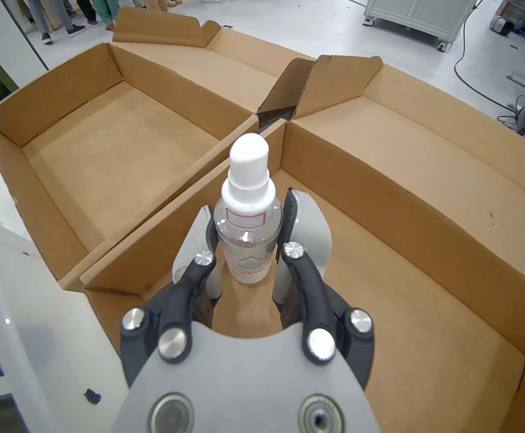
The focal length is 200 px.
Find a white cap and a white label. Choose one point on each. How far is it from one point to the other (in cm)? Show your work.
White cap: pixel (248, 188), depth ≈ 8.2 cm
White label: pixel (241, 221), depth ≈ 9.4 cm
Difference across the image ≈ 1.5 cm
Depth difference = 9.4 - 8.2 = 1.2 cm
Straight-line distance = √(difference across the image² + depth difference²) = √(1.5² + 1.2²) = 1.9 cm
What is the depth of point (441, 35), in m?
1.56
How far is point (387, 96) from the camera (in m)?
0.28
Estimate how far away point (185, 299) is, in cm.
7.1
